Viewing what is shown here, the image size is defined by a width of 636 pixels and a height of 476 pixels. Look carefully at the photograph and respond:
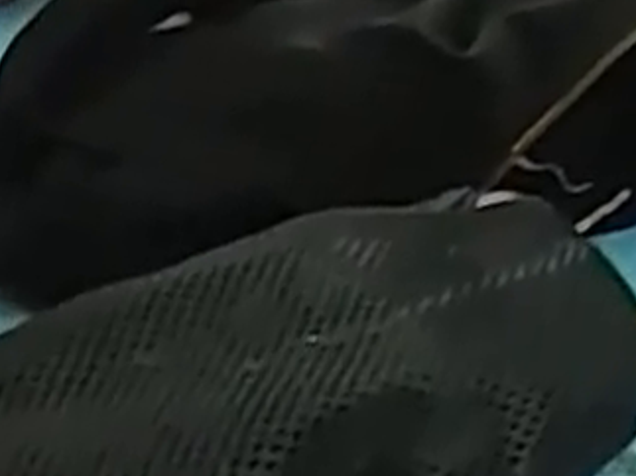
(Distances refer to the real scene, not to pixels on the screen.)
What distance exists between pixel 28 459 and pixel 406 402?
91 mm

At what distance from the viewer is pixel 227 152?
0.538 metres

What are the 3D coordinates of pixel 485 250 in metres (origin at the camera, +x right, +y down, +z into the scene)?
(0.049, 0.004, 0.449)

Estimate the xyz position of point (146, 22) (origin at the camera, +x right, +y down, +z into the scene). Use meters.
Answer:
(-0.067, -0.084, 0.598)

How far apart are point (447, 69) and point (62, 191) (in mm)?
145

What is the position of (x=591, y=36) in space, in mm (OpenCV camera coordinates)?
(94, -69, 529)

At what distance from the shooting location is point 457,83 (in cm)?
53.3

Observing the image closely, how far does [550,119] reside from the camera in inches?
20.99

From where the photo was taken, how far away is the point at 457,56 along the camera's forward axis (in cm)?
53.2

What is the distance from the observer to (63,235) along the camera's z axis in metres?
0.547

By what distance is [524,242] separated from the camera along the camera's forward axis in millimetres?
454

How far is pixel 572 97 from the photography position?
0.527 m

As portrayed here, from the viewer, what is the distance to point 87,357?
14.68 inches

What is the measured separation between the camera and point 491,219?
0.461 m
